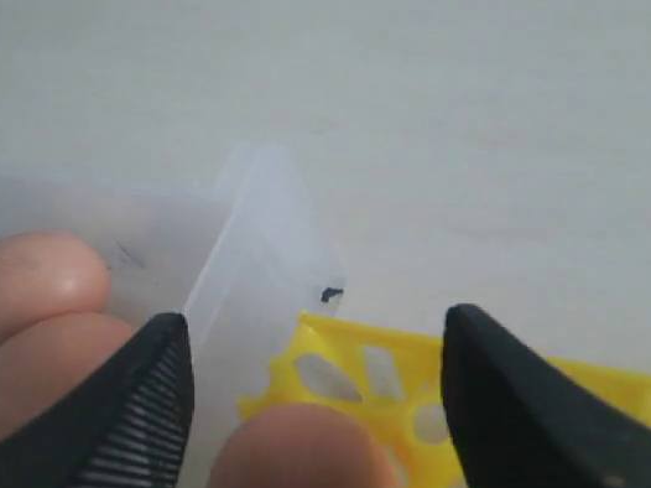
how much up/down does the arm need to go, in the gripper frame, to face the tray at 340,364 straight on
Answer in centimetres. Answer: Roughly 4.6 centimeters down.
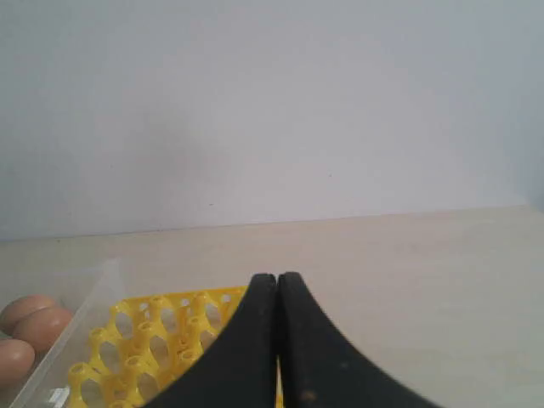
how much up/down does the arm need to go, in the gripper frame, to face the yellow tray at 148,341 straight on
Answer in centimetres. Answer: Roughly 18.9 centimeters down.
